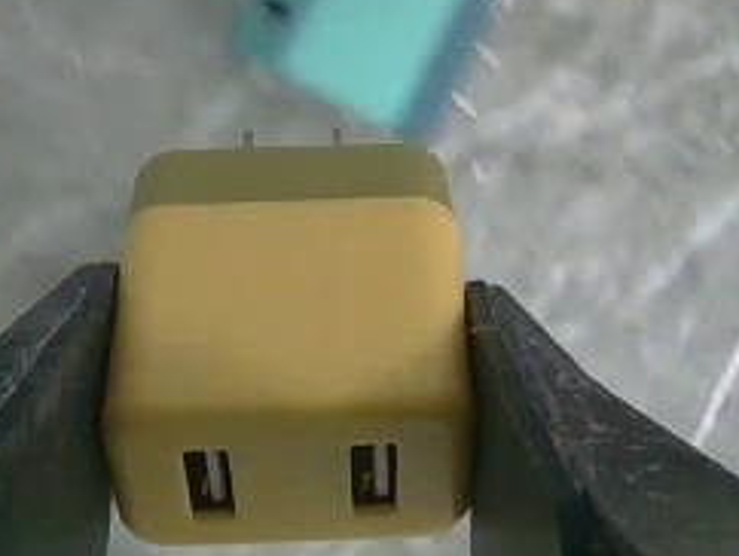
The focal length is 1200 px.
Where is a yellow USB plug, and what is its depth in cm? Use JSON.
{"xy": [288, 368], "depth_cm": 12.4}
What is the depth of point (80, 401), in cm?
11.5
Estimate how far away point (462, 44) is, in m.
0.26
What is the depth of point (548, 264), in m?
0.34
